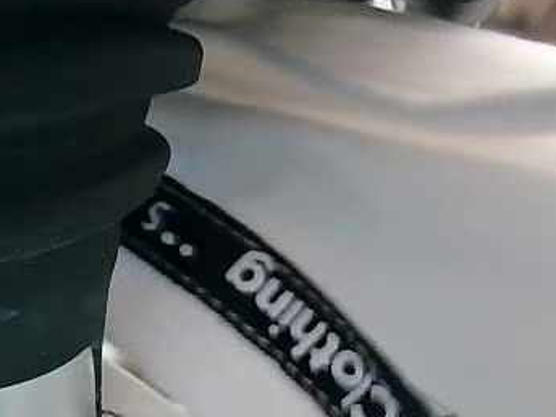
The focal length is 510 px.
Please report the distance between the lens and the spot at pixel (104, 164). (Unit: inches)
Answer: It's roughly 2.7 inches from the lens.
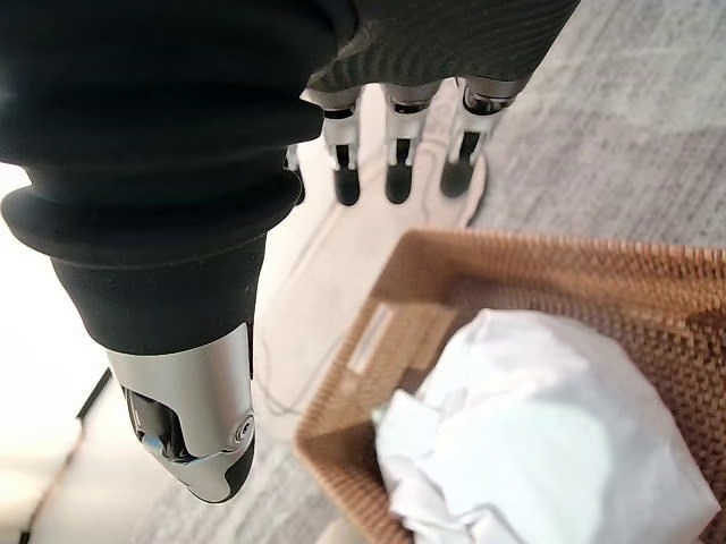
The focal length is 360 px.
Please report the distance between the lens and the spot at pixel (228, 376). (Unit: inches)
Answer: It's roughly 2.9 inches from the lens.
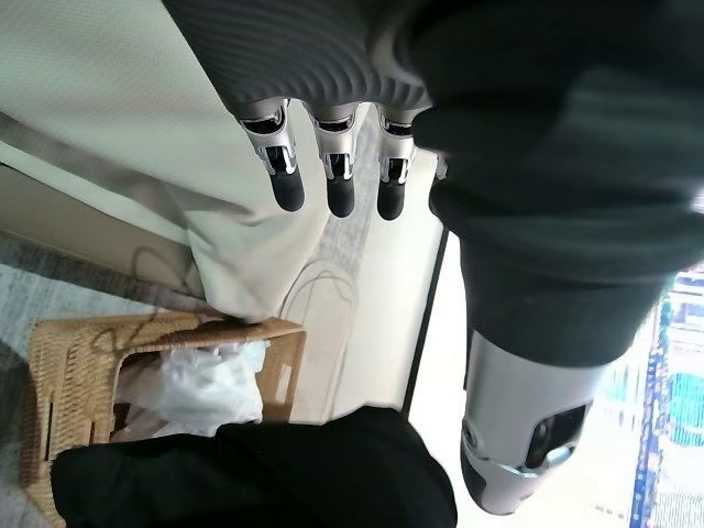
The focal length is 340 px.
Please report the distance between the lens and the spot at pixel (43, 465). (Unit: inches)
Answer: It's roughly 19.8 inches from the lens.
